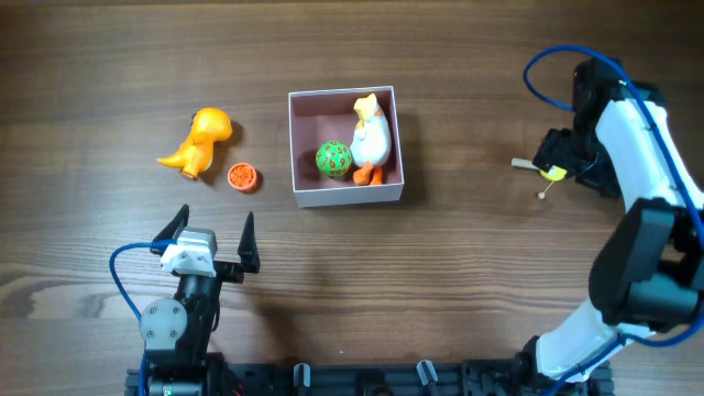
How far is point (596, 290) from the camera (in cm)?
51.6
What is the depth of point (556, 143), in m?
0.798
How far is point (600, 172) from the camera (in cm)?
76.2
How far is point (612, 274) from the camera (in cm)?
48.9
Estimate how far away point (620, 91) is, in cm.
60.1
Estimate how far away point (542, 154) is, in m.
0.824
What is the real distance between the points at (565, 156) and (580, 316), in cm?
28.6
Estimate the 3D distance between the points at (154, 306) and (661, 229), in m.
0.544
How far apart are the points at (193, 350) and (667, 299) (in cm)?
54.5
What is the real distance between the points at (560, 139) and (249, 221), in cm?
50.3
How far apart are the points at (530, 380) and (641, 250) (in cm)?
31.0
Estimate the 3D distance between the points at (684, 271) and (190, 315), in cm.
53.8
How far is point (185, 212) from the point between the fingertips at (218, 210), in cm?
4.9
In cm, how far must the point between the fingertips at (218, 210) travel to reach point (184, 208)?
4.9
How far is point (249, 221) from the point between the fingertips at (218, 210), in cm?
5.6
